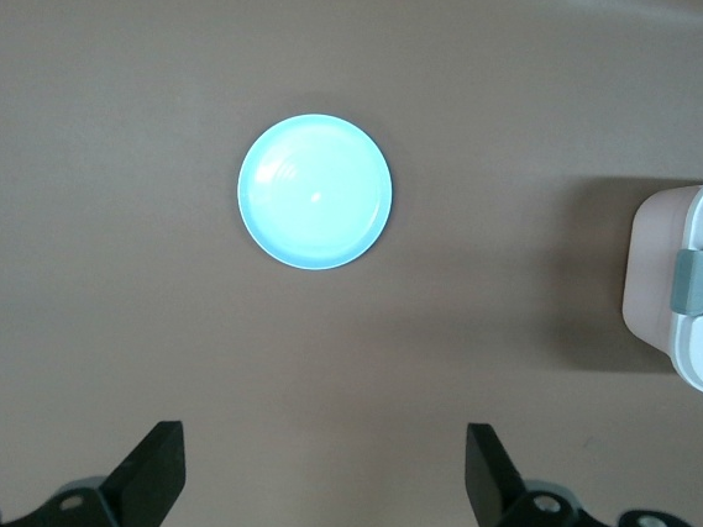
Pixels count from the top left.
- Distance, the point at (441, 469) to the point at (376, 390)?
A. 25.8 centimeters
B. 8.5 centimeters
C. 14.8 centimeters
D. 45.1 centimeters
- C
- does the blue plate located at (314, 190) exceed 30 centimeters in distance from the camera
A. Yes
B. No
- A
- Estimate how far from the lens the point at (211, 178) is.
A. 59.6 centimeters
B. 86.3 centimeters
C. 41.2 centimeters
- A
- Would the point at (441, 469) be more than 30 centimeters from the camera in this shot?
A. No
B. Yes
- B
- Range to the point at (311, 8)?
A. 57.4 centimeters
B. 30.5 centimeters
- A
- What's the depth to the point at (9, 301)?
A. 60.9 centimeters
B. 30.1 centimeters
- A
- Would you say the point at (484, 485) lies more than 20 centimeters from where the camera is?
A. No
B. Yes
- A
- Give me the depth of the point at (376, 390).
A. 134.5 centimeters
B. 63.6 centimeters
- B
